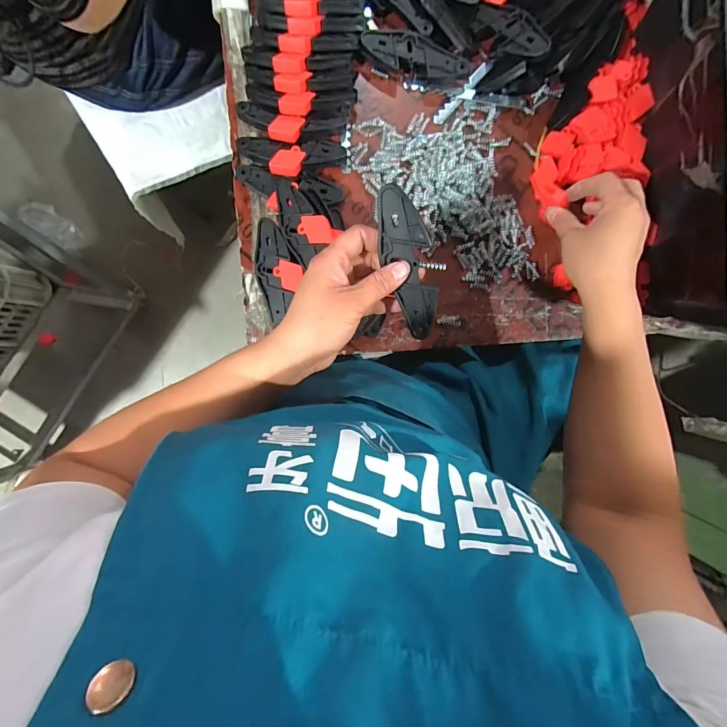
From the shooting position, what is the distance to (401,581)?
17.2 centimetres

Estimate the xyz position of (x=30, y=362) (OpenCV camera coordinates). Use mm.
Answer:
(-991, -2, 1118)

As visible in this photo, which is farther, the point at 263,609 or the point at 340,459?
the point at 340,459

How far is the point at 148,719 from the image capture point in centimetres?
10.3

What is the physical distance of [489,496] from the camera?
0.750 feet

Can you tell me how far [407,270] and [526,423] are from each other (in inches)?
10.14

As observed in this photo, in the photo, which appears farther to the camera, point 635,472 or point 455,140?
point 455,140

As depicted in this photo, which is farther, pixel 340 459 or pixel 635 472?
pixel 635 472

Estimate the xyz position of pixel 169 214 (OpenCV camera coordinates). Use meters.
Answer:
(-0.552, -0.424, 1.065)

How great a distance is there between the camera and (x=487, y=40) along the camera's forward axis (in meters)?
0.455

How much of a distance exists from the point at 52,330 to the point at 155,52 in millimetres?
896

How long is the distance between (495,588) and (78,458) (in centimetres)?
30.0

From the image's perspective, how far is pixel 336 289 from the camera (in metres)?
0.290

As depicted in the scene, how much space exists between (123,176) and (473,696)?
2.891 ft

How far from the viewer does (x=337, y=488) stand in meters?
0.188

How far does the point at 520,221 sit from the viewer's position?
18.33 inches

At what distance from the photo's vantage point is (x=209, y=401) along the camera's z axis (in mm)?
289

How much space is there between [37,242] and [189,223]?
17.05 inches

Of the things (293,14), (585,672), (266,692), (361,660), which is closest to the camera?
(266,692)

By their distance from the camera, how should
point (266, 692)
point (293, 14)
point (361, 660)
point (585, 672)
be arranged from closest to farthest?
point (266, 692)
point (361, 660)
point (585, 672)
point (293, 14)

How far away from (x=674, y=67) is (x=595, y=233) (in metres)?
0.239

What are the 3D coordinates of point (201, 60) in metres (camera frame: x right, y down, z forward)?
(-0.265, -0.496, 0.614)

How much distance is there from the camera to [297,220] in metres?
0.412
